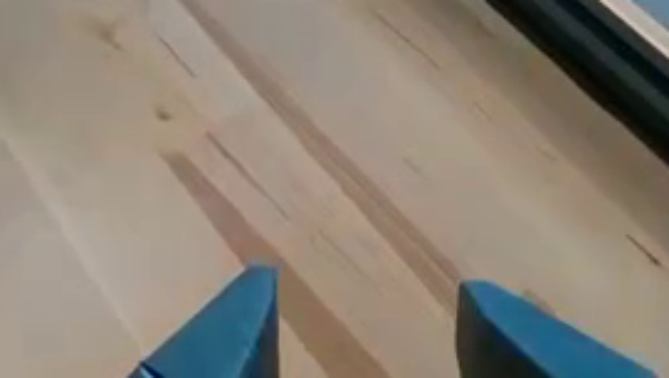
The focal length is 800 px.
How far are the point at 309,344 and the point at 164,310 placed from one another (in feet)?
0.17

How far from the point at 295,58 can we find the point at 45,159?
4.01 inches

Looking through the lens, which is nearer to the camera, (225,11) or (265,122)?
(265,122)

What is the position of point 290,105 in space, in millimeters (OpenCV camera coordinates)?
(-17, -32, 302)

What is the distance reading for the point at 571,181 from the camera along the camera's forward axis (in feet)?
0.93

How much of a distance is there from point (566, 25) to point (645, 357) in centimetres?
12.0

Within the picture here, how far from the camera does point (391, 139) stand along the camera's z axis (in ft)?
0.96

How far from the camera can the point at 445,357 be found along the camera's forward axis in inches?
10.20

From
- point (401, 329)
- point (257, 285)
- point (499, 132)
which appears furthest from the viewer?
point (499, 132)

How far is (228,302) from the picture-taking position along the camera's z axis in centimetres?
9.4

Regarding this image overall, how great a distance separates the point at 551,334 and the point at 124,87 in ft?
0.82

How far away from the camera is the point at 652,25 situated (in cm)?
30.7

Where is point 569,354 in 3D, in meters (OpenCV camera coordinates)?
(0.024, 0.017, 0.082)

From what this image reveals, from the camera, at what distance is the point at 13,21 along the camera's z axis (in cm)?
32.4

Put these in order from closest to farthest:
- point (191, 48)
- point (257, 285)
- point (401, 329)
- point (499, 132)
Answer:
point (257, 285)
point (401, 329)
point (499, 132)
point (191, 48)

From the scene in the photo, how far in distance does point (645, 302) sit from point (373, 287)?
0.09 m

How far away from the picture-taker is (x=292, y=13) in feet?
1.05

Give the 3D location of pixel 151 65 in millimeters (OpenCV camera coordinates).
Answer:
(-72, -49, 312)

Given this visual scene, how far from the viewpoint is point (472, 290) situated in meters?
0.10

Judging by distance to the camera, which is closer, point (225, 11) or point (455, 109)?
point (455, 109)

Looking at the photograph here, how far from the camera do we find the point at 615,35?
0.29 metres

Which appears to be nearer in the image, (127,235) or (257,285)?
(257,285)
